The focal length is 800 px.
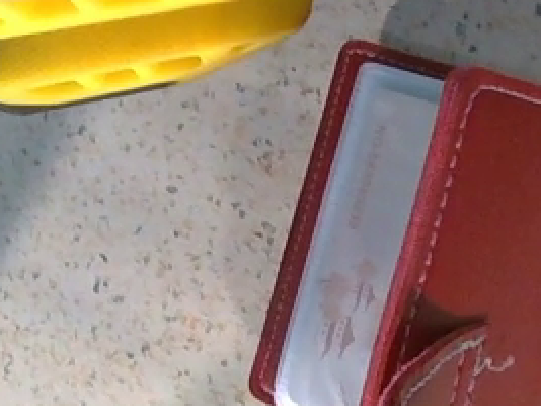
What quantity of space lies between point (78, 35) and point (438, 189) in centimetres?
7.1

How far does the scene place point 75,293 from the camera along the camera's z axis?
0.287 metres

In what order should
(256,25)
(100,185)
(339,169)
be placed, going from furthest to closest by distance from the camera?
(100,185) > (339,169) > (256,25)

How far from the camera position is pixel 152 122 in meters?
0.264

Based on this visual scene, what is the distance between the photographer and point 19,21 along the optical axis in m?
0.118

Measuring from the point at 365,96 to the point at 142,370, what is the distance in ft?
0.422

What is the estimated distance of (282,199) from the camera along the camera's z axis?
232 mm

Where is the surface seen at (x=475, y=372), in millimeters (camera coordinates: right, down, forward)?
(40, 33, 150)

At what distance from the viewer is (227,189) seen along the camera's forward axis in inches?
9.63

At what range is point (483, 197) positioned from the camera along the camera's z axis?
141 millimetres

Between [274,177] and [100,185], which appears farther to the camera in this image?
[100,185]

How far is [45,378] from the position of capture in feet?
0.973

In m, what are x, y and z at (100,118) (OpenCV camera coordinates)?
(-0.057, -0.029, 0.279)

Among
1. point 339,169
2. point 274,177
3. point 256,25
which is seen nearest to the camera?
point 256,25

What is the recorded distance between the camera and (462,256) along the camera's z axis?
0.140 m

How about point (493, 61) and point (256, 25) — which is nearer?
point (256, 25)

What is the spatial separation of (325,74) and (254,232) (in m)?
0.051

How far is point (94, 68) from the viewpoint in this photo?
0.150 meters

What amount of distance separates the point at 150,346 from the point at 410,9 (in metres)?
0.136

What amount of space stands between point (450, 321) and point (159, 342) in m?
0.140

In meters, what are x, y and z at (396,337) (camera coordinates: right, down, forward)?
(0.022, 0.023, 0.135)

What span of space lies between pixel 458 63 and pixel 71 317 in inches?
6.50

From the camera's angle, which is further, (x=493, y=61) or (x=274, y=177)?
(x=274, y=177)
